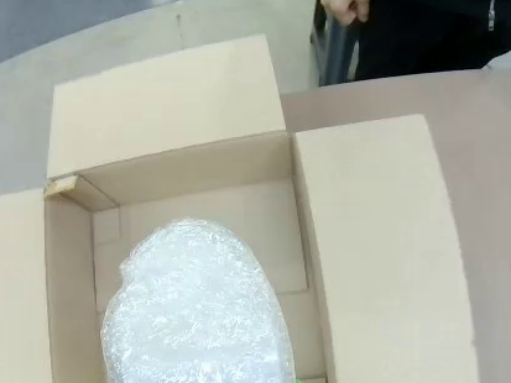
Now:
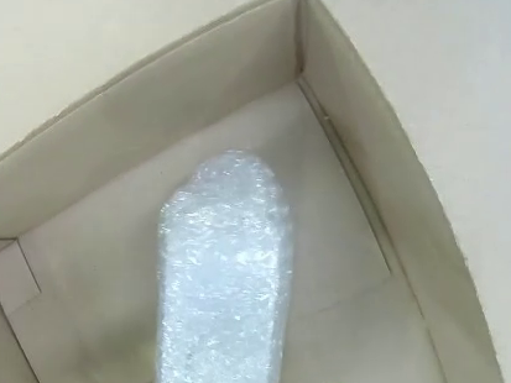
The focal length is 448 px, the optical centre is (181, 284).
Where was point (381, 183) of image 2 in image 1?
[307, 231]
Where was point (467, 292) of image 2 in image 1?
[320, 274]
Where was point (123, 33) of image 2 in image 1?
[216, 128]
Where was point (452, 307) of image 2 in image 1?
[320, 291]
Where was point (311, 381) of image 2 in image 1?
hidden
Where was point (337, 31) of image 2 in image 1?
[299, 154]
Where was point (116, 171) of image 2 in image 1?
[187, 190]
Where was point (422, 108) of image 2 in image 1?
[319, 192]
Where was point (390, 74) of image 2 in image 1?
[311, 176]
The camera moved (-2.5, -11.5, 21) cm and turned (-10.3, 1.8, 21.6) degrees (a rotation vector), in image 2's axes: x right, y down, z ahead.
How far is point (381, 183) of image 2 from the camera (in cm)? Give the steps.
In image 1: (307, 231)
Lens distortion: too large to triangulate
Estimated depth ~ 19.0 cm
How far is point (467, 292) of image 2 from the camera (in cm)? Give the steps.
In image 1: (320, 274)
Lens distortion: too large to triangulate
Estimated depth ~ 14.4 cm
